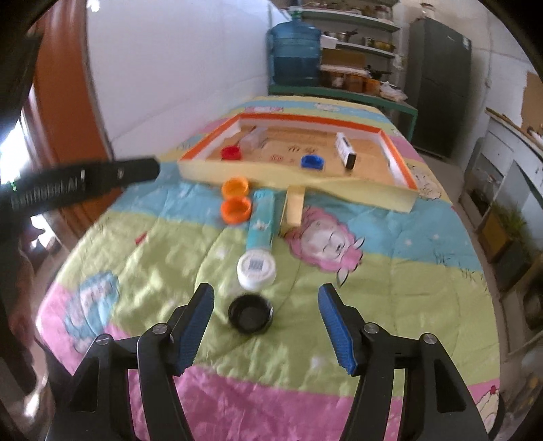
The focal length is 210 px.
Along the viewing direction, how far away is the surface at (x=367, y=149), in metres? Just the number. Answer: 0.323
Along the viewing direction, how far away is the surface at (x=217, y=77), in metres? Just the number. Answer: 0.455
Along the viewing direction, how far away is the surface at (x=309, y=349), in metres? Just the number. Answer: 0.122
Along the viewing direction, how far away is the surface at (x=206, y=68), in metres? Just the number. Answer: 0.396
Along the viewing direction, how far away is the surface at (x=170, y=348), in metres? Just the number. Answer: 0.064
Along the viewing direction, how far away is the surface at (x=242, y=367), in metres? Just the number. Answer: 0.116
